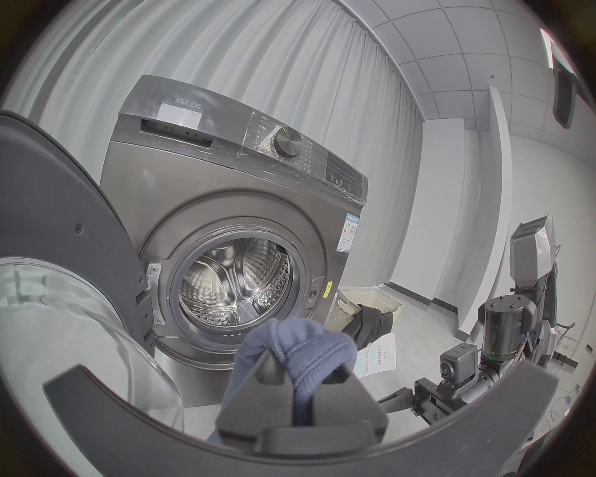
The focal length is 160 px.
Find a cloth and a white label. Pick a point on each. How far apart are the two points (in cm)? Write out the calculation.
Cloth: at (369, 325), depth ~ 63.0 cm
White label: at (350, 224), depth ~ 45.8 cm
Gap in the image plane ~ 46.4 cm
Depth gap = 63.0 - 45.8 = 17.2 cm
Distance = sqrt(gap in the image plane**2 + depth gap**2) = sqrt(46.4**2 + 17.2**2) = 49.5 cm
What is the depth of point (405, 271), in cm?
208.5
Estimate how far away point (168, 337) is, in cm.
25.4
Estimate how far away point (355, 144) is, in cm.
116.3
